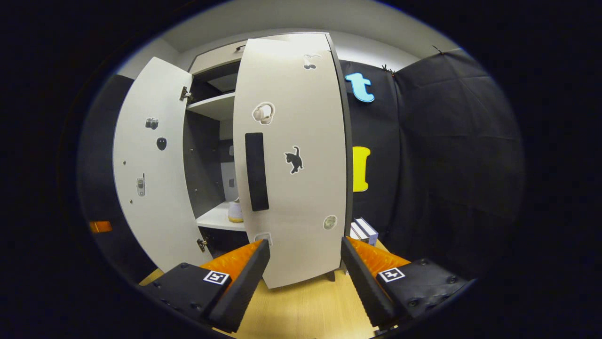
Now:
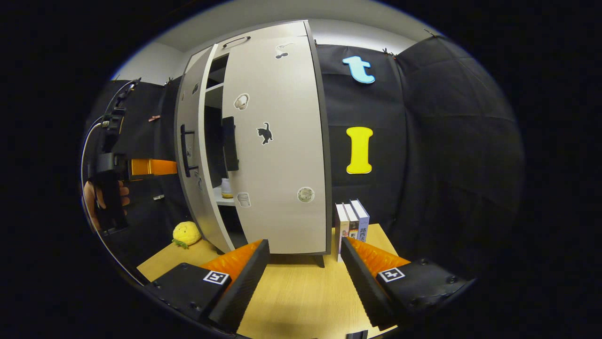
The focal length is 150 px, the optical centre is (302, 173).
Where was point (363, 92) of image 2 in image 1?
[362, 110]
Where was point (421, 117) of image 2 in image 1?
[416, 136]
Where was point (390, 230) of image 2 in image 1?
[383, 241]
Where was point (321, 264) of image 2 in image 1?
[332, 278]
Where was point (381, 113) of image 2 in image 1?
[378, 132]
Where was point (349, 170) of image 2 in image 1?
hidden
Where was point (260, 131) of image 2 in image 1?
[289, 156]
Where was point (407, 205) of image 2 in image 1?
[399, 219]
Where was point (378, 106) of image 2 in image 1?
[376, 126]
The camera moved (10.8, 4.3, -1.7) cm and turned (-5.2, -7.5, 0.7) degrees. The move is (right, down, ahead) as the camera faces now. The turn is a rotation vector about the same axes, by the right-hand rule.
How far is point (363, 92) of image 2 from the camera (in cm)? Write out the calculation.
In image 1: (362, 110)
Lens distortion: too large to triangulate
Depth by eye ≈ 75.1 cm
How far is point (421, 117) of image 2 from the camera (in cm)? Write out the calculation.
In image 1: (416, 136)
Lens distortion: too large to triangulate
Depth by eye ≈ 61.3 cm
